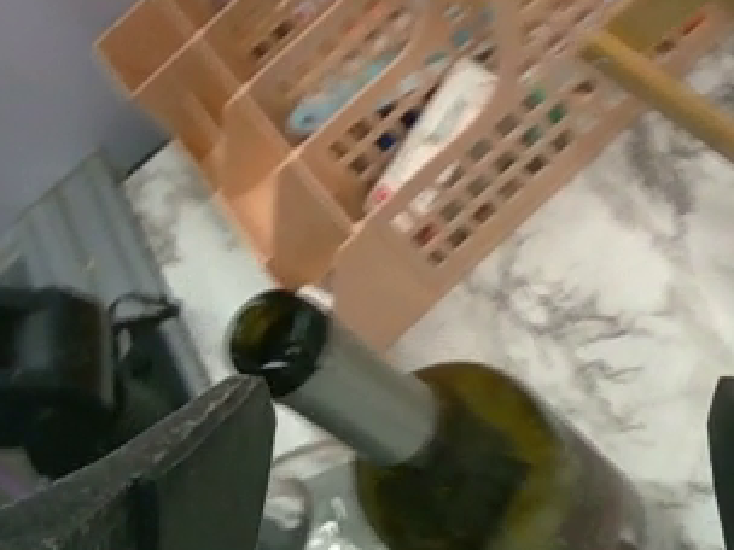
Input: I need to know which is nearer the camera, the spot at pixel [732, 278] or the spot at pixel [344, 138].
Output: spot at pixel [732, 278]
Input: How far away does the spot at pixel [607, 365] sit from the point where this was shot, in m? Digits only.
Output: 0.551
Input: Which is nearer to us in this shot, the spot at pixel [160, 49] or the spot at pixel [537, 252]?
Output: spot at pixel [537, 252]
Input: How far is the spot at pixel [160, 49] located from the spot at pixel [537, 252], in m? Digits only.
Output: 0.341
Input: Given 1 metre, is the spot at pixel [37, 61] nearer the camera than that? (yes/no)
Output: Yes
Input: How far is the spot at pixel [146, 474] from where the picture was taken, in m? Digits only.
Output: 0.108
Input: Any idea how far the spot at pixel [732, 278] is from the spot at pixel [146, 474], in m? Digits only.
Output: 0.479
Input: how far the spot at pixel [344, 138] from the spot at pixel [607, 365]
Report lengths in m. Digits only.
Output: 0.209
